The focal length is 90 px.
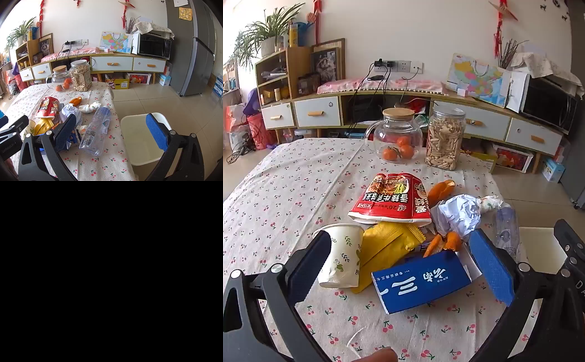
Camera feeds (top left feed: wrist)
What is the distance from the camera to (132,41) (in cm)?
95.4

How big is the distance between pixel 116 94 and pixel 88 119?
2.228 ft

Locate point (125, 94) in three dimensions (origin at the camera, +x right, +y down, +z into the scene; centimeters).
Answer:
(15.8, 4.3, 94.6)

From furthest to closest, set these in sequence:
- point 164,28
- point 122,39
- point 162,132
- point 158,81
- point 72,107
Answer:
point 158,81 > point 122,39 > point 164,28 > point 72,107 > point 162,132

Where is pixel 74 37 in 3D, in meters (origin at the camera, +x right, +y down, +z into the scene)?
(-0.517, -0.748, 0.950)

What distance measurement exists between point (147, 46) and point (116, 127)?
902mm

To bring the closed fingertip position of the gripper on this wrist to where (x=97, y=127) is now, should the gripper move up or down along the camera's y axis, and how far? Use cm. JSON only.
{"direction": "down", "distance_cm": 5.7}

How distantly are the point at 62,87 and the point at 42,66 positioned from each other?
0.80 metres

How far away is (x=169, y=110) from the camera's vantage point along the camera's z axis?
719 millimetres

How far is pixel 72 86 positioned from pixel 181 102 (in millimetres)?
1158

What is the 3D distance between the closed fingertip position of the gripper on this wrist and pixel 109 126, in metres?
0.16

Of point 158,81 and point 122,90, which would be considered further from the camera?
point 158,81

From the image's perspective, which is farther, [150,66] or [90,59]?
[150,66]

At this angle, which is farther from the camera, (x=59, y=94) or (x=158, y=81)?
(x=158, y=81)

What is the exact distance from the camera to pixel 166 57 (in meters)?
0.87

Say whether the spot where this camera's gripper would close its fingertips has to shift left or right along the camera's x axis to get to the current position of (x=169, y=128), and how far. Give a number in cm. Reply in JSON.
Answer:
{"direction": "right", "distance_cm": 25.5}

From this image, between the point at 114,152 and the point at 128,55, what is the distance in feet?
3.12

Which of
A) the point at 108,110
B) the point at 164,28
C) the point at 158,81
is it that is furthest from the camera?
the point at 158,81

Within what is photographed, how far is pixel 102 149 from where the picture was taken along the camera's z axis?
0.20m

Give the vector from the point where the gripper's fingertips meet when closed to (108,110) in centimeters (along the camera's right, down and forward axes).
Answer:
(-1.2, 2.7, 14.1)

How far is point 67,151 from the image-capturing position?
0.575ft

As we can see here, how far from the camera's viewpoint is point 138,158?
1.066 ft

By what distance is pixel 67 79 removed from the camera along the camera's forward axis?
0.43 metres

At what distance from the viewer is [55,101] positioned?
26.1 cm

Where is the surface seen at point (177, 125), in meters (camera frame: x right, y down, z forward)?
(0.589, 0.311, 0.552)

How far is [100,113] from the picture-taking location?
0.25m

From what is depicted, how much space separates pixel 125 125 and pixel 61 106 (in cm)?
29.3
